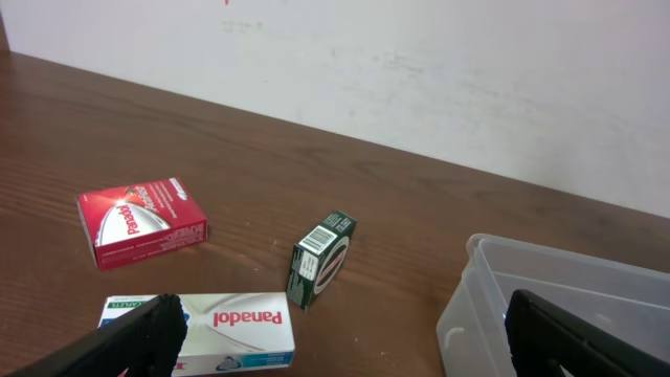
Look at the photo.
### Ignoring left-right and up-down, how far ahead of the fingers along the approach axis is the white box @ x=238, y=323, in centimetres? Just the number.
9.9

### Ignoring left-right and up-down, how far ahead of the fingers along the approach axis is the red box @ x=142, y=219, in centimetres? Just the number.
17.7

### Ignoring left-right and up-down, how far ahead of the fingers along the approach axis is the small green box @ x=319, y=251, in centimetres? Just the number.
14.1

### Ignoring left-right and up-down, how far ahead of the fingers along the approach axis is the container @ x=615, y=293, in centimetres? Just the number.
14.6

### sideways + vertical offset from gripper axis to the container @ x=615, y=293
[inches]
9.2 to the right / 5.2 down

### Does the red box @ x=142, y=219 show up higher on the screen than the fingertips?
yes

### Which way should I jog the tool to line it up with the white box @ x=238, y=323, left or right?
left

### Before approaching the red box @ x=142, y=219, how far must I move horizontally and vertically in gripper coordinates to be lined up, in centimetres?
16.6 to the left / 7.8 down

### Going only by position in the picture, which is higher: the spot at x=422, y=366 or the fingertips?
the fingertips

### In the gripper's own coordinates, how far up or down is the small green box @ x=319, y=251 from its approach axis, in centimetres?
8.5 down

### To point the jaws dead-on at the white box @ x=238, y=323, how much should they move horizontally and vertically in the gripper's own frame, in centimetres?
6.8 to the left / 11.4 down

